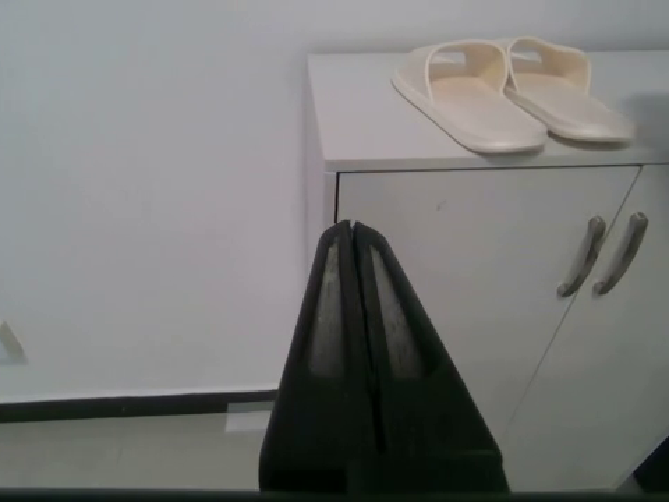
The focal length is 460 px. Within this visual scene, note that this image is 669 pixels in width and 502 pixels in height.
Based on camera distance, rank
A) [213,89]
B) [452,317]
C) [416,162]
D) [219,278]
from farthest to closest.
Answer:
[219,278], [213,89], [452,317], [416,162]

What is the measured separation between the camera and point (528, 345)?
515mm

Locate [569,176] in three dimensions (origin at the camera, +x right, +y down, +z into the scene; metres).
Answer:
(0.192, -0.062, 0.378)

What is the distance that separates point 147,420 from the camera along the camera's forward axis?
3.074ft

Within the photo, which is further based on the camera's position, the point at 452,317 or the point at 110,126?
the point at 110,126

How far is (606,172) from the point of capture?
1.250 feet

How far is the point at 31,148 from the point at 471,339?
607mm

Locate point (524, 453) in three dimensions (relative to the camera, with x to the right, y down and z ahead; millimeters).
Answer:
(288, 309, 687)

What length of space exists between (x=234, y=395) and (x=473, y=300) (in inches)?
25.85

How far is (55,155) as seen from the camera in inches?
23.05

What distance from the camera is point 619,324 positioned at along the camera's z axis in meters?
0.513

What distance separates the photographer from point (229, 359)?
880 millimetres

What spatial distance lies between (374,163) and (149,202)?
433 millimetres

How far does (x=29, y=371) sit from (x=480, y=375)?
81.9 cm

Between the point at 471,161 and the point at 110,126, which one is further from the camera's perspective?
the point at 110,126

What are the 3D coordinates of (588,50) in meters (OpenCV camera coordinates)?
(0.341, -0.270, 0.617)

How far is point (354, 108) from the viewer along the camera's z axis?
0.417 m

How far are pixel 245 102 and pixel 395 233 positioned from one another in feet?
1.046

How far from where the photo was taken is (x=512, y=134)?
34.8 cm

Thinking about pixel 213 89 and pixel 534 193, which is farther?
pixel 213 89

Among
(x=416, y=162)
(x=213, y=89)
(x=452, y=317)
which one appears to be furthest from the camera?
(x=213, y=89)

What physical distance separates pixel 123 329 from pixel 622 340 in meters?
0.767

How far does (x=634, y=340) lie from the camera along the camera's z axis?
53.7 centimetres
